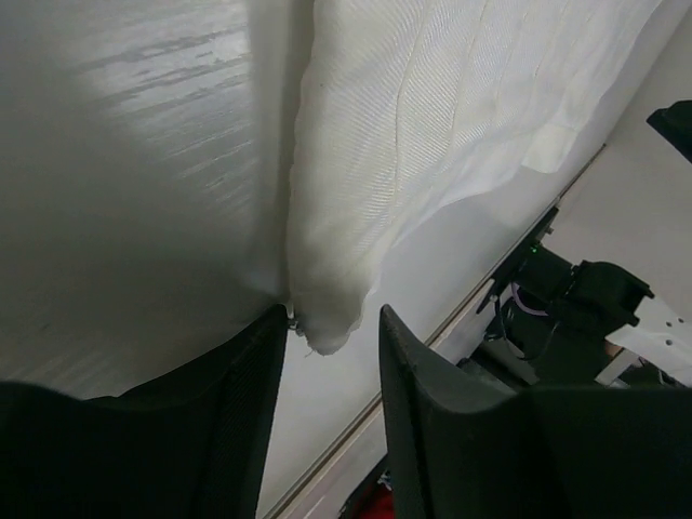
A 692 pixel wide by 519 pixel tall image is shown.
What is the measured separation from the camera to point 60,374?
0.293 feet

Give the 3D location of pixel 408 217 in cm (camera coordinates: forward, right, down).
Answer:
(16.5, 2.4, -1.8)

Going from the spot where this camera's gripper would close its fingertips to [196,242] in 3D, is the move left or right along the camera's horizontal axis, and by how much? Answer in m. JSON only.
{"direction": "left", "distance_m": 0.029}

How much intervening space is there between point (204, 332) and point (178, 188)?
0.051 meters

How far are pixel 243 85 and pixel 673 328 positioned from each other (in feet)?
1.907

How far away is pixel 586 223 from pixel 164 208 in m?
0.876

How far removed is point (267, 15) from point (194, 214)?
0.139 feet

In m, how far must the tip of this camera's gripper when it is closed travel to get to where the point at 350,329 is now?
0.010

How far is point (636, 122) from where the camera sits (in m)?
0.650

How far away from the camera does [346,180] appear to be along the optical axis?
11.4 centimetres

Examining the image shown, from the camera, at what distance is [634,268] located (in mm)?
791

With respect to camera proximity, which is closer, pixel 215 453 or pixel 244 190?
pixel 215 453

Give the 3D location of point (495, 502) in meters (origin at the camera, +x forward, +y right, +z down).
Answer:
(0.040, 0.014, 0.023)

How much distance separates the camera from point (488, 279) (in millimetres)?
507

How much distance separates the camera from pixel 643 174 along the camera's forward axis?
2.252 feet

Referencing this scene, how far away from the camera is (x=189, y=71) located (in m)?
0.073

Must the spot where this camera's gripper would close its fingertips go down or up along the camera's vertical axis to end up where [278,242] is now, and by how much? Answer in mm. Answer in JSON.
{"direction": "up", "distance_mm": 23}

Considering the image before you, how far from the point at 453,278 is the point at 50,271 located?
0.315m

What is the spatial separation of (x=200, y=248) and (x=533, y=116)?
20.1 centimetres

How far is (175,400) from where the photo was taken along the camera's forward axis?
2.68 inches

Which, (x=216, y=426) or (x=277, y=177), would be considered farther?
(x=277, y=177)

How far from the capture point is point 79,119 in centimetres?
6.4

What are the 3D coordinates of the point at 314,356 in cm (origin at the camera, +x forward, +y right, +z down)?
(20.3, -1.5, 4.4)

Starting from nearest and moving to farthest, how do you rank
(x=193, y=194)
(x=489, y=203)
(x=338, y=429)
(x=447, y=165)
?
1. (x=193, y=194)
2. (x=447, y=165)
3. (x=489, y=203)
4. (x=338, y=429)

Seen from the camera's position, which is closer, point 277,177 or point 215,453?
point 215,453

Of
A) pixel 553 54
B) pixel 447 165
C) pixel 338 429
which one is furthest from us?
pixel 338 429

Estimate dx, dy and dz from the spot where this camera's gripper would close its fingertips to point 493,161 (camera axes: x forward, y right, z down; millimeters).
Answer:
(69, 82, -69)
